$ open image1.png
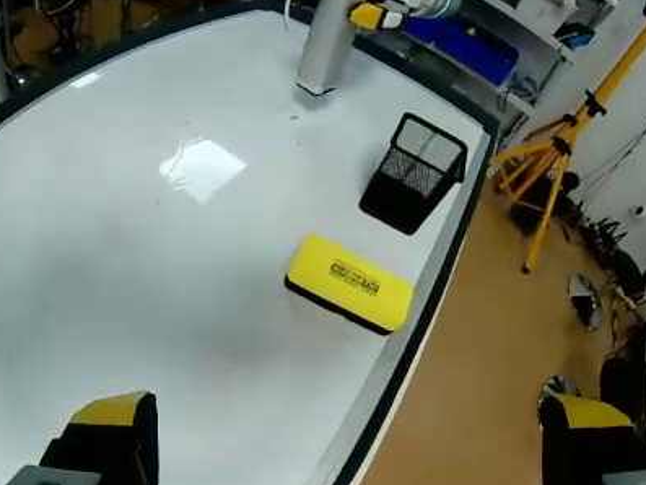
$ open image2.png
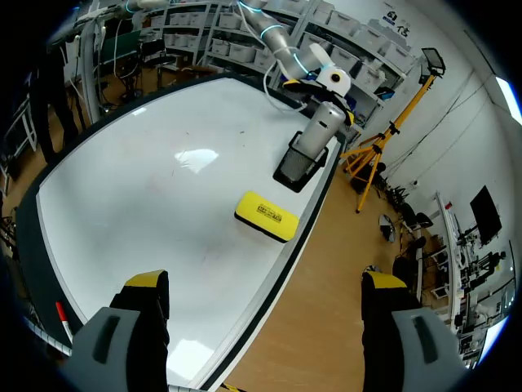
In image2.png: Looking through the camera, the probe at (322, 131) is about 11.0 inches away.
